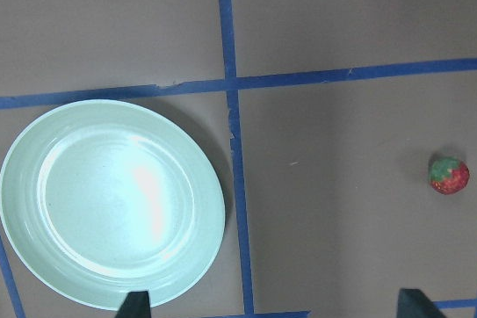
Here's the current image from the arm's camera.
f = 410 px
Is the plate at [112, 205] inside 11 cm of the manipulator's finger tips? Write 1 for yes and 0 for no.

0

